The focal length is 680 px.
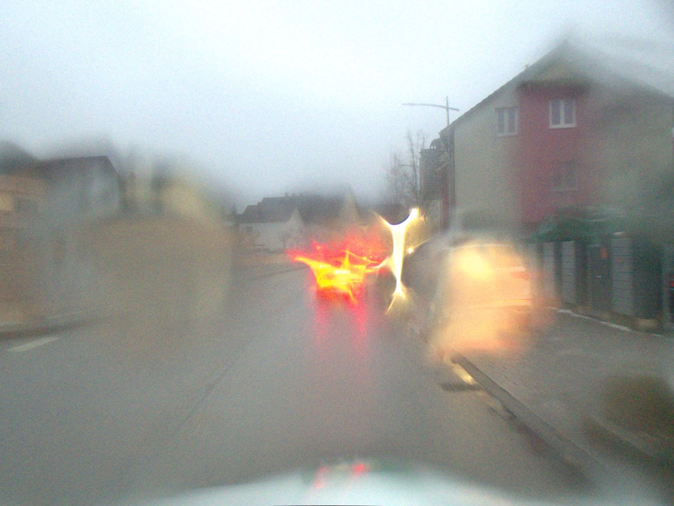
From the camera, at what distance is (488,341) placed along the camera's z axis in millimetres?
12905

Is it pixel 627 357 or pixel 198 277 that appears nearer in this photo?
pixel 627 357

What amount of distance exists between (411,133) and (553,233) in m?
8.20

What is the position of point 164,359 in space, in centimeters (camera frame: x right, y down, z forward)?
(-236, 140, 929)

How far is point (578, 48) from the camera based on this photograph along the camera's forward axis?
559 cm

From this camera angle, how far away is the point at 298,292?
888 inches

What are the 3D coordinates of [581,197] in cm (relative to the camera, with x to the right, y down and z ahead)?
(1089, -236, 3048)

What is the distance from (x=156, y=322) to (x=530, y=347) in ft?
25.5

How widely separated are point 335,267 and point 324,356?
12.7m

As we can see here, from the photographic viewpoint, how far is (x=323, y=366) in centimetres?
924

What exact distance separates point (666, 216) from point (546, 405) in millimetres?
15482

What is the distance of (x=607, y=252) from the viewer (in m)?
13.7

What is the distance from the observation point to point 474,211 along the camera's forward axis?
3339 cm

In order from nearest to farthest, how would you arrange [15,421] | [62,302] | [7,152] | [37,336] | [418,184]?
1. [15,421]
2. [37,336]
3. [62,302]
4. [418,184]
5. [7,152]

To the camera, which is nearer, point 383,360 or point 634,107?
point 634,107

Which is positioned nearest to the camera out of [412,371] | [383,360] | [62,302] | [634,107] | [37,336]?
[634,107]

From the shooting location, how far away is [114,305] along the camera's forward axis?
1611 centimetres

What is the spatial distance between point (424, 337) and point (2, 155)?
48.1m

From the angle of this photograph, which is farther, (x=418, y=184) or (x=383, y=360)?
(x=418, y=184)

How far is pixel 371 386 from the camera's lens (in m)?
7.89

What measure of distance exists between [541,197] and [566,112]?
3822 mm

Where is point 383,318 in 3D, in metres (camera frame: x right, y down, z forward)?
(1.14, 1.52, 16.76)

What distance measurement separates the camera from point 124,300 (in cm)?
1715
